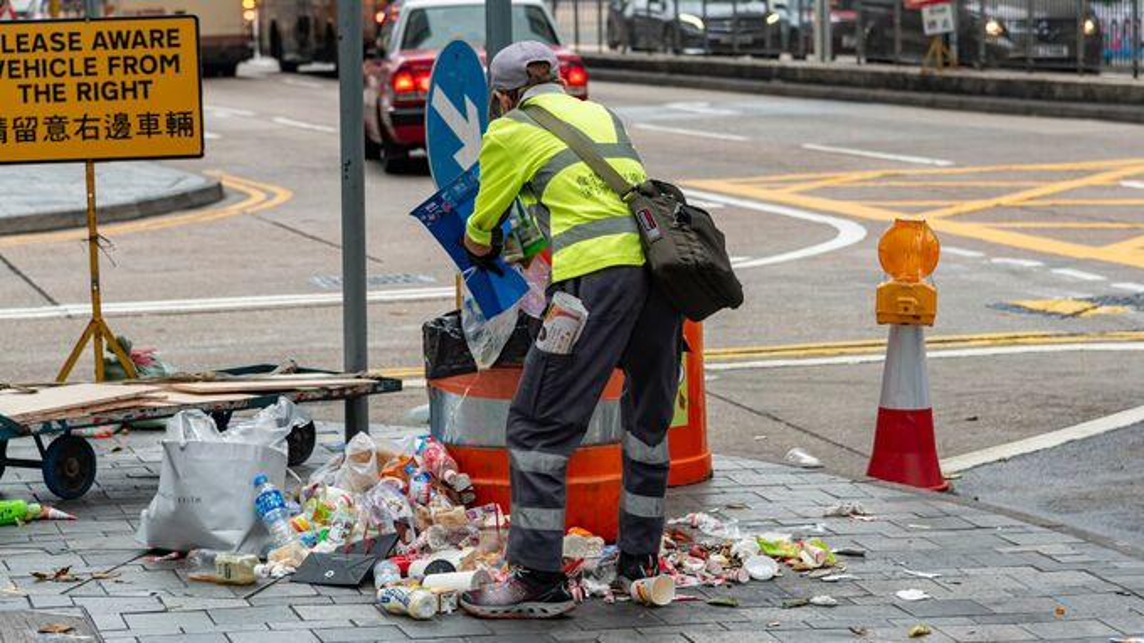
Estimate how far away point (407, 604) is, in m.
10.63
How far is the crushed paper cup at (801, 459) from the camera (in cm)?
1494.2
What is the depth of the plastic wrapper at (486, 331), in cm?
1195.7
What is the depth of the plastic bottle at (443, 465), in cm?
1217.1
